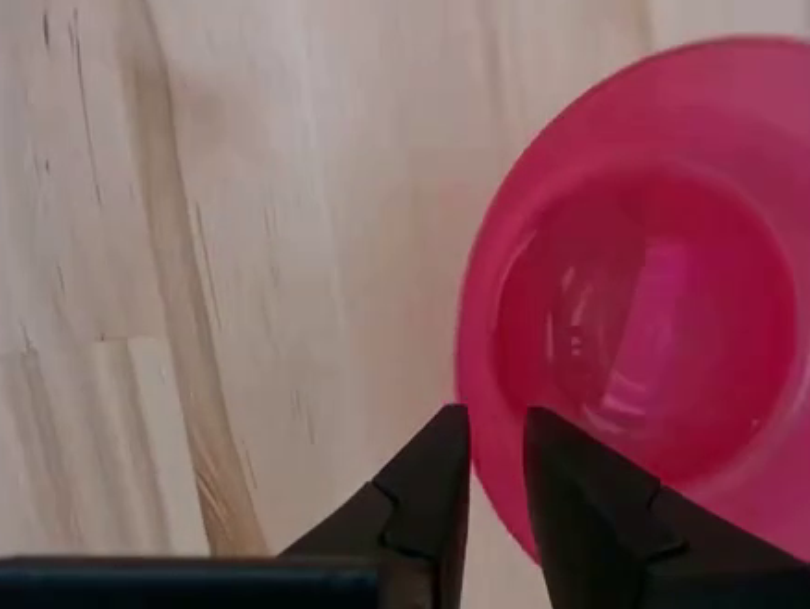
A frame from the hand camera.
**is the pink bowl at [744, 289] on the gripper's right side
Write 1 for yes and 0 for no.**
1

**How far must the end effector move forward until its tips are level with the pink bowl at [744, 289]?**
The pink bowl at [744, 289] is 61 mm ahead.

